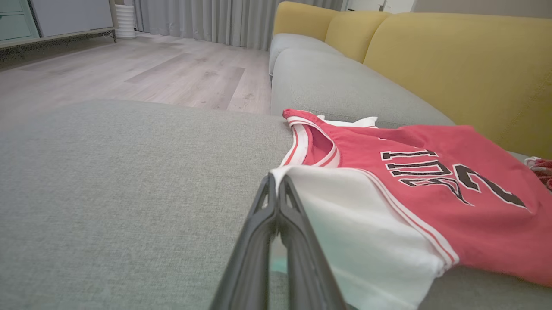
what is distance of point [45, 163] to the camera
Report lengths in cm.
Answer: Looks like 19.7 cm.
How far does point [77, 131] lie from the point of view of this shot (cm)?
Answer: Roughly 25.3 cm from the viewpoint.
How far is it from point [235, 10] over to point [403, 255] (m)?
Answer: ~3.686 m
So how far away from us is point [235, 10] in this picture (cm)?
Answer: The camera is 296.3 cm from point [235, 10].
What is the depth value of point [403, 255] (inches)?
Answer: I'd estimate 4.9 in.
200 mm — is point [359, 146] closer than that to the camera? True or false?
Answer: false
